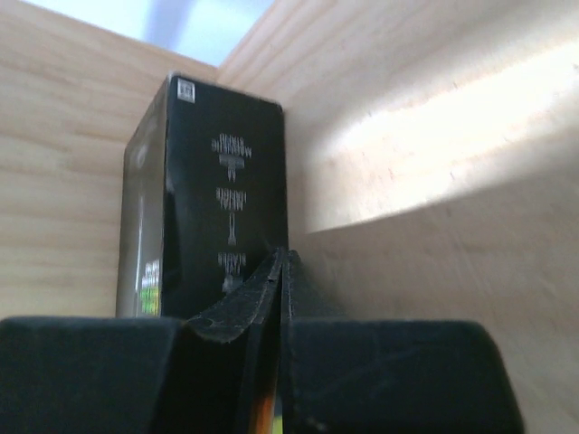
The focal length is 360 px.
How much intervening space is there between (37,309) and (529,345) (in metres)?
0.21

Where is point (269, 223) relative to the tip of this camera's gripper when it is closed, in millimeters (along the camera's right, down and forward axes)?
(-6, -15, 2)

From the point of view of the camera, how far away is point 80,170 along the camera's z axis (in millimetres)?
203

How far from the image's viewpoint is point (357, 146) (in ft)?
0.42

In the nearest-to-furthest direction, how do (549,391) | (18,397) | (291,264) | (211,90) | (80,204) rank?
(18,397), (549,391), (291,264), (211,90), (80,204)

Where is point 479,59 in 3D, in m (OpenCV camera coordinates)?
(0.048, -0.041, 0.092)

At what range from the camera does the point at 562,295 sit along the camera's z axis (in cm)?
7.2

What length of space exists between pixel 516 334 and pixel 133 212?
166mm

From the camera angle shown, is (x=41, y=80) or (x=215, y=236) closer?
(x=215, y=236)

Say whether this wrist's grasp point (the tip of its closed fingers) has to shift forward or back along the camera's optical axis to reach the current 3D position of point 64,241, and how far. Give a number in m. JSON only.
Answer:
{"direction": "forward", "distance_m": 0.045}

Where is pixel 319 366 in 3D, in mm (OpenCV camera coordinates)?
(2, 14, 32)

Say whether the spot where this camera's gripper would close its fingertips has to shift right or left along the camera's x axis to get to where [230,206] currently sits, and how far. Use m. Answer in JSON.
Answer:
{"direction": "left", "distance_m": 0.021}

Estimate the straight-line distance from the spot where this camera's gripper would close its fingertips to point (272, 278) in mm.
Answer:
36

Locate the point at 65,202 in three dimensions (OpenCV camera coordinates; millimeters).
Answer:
(-129, -7, 196)

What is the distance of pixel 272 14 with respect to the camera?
7.97 inches

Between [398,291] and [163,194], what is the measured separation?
87 mm

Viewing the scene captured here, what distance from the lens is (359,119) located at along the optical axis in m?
0.13

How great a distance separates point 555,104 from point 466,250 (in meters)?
0.04

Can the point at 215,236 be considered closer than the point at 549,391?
No

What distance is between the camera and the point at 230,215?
0.14 m

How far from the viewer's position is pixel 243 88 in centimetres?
21.9

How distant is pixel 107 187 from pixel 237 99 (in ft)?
0.36

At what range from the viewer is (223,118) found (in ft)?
0.48

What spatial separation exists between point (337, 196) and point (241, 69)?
0.456 feet

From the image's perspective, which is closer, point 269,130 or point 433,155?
point 433,155

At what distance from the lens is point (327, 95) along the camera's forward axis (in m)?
0.15

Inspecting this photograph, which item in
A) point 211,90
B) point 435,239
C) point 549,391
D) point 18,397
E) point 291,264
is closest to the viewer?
point 18,397
